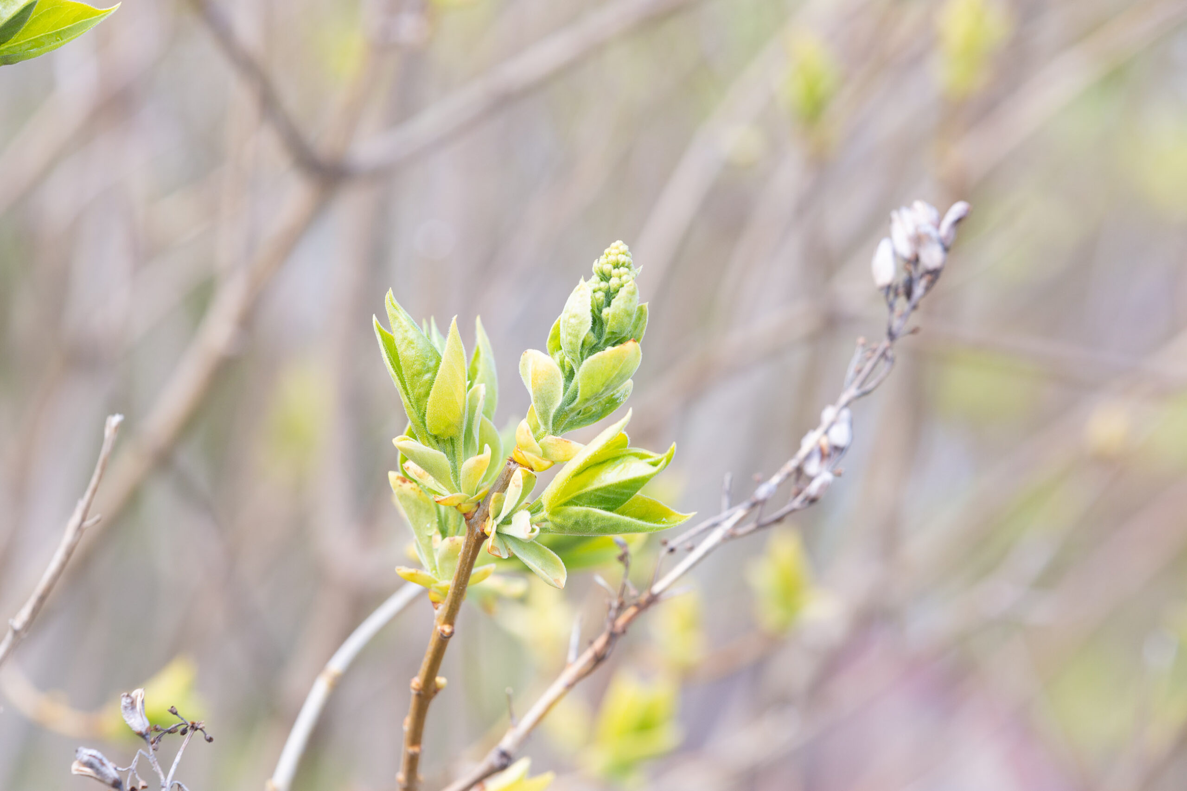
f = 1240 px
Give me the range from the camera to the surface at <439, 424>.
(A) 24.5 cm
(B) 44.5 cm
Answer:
(A) 24.5 cm
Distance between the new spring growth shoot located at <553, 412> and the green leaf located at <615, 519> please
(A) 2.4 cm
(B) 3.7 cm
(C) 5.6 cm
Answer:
(A) 2.4 cm
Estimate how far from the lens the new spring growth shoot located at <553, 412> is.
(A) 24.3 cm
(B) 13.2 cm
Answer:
(A) 24.3 cm
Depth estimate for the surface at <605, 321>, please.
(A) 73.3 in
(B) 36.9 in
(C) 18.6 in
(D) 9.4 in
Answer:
(D) 9.4 in
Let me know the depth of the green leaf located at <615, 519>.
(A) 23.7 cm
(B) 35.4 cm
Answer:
(A) 23.7 cm
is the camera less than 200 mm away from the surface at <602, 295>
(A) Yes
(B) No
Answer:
(B) No
